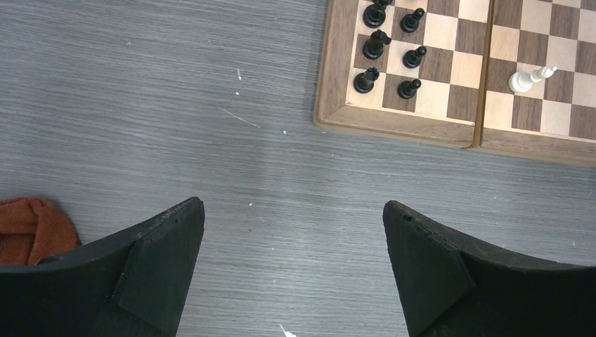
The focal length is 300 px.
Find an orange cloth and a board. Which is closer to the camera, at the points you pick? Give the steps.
Orange cloth: at (38, 234), depth ≈ 23.7 cm
Board: at (433, 117), depth ≈ 26.8 cm
Comparison: 23.7 < 26.8
Closer to the camera: orange cloth
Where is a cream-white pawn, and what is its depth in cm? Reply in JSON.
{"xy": [522, 80], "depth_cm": 26.7}
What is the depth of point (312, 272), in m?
0.282
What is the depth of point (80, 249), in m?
0.087
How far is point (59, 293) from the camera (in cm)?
6.0
